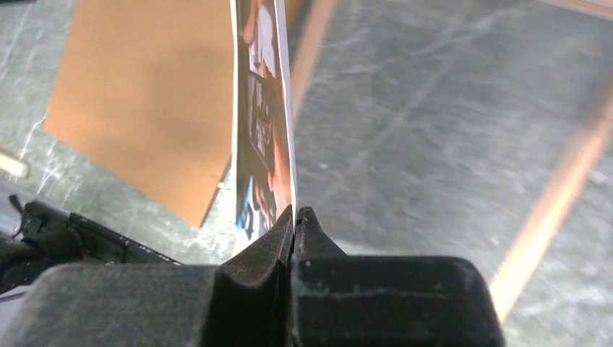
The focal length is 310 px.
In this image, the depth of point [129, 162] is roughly 47.1 centimetres.
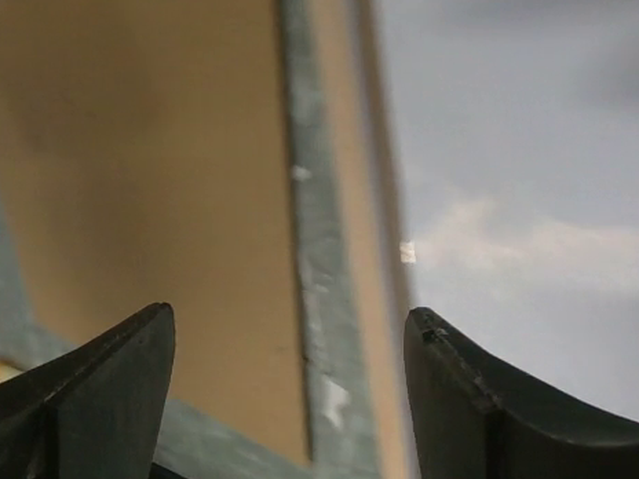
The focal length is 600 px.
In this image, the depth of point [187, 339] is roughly 39.6 centimetres.
